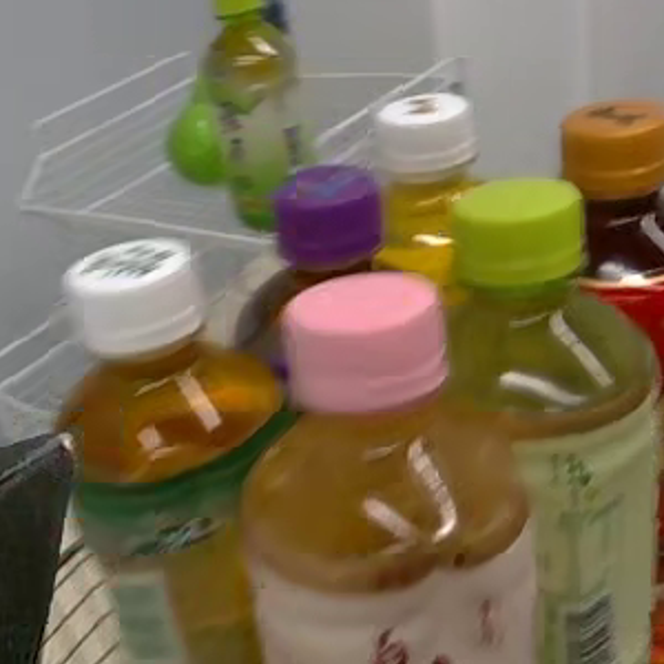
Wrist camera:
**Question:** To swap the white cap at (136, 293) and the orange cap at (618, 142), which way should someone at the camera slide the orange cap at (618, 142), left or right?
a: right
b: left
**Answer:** b

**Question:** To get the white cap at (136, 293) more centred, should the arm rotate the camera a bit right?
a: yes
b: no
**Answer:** b

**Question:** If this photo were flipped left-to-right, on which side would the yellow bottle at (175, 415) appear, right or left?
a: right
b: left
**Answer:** a

